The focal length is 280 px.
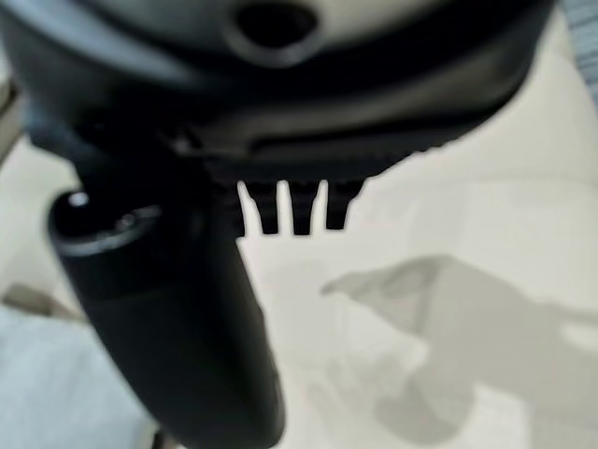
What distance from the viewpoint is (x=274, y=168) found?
0.07 meters

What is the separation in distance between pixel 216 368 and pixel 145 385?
0.02 metres

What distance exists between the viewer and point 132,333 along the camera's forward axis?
6.4 centimetres

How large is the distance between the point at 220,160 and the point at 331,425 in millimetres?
251

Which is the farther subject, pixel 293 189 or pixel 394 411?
pixel 394 411

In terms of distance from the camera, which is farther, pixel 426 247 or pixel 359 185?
pixel 426 247

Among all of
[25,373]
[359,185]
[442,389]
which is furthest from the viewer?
[25,373]

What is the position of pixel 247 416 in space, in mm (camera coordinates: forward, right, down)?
(84, -15, 54)

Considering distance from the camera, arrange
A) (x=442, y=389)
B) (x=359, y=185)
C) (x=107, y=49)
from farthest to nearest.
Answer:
(x=442, y=389) > (x=359, y=185) > (x=107, y=49)

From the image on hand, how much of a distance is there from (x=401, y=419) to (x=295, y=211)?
17.6 centimetres

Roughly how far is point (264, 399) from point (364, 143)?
0.08m

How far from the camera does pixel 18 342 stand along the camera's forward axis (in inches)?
11.71

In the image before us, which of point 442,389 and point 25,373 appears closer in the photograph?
point 442,389

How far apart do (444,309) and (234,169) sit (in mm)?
211

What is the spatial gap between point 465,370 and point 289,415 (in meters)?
0.16

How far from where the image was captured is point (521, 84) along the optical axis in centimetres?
6.3

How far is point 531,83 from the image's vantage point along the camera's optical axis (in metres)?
0.25

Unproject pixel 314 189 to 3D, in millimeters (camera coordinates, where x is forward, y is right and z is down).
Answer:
(138, 8, -22)

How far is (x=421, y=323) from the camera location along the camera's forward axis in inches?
8.79

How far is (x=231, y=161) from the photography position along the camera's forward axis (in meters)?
0.06

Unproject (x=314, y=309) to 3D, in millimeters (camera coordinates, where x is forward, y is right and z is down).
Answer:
(291, 17, 77)

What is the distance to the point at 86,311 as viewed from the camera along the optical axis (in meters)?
0.06

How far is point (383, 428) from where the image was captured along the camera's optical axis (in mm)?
212
